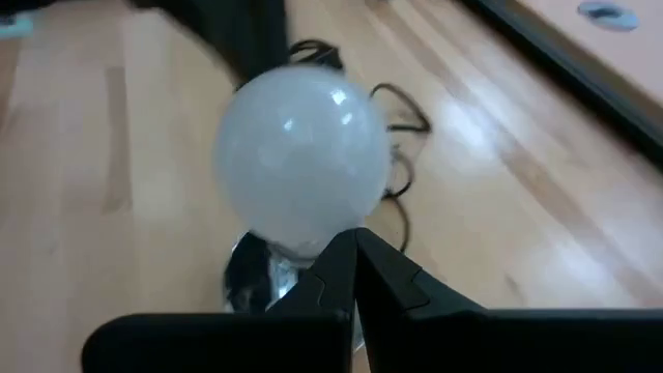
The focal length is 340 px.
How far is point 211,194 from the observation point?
0.813 feet

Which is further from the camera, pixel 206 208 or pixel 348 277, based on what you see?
pixel 206 208

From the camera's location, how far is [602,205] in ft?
0.90

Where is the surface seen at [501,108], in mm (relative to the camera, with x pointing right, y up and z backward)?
(176, 76, -336)

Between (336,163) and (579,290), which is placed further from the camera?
(579,290)

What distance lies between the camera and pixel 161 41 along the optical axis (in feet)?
1.16

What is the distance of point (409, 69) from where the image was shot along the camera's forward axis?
1.184 ft

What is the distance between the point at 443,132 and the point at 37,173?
32.9cm

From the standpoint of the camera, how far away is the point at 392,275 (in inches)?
2.85

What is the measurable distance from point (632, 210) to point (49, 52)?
1.798 feet

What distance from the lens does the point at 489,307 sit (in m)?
0.22

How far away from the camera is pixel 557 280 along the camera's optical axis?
0.759 ft

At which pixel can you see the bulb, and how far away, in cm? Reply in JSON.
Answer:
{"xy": [300, 166], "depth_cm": 10.4}

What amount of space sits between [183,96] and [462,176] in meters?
0.26

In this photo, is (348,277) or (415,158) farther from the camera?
(415,158)

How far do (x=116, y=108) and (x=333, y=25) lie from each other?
252 millimetres

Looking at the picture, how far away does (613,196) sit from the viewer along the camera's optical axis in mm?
281

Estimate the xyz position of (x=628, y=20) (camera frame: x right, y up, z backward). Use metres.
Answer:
(0.416, 0.225, -0.460)
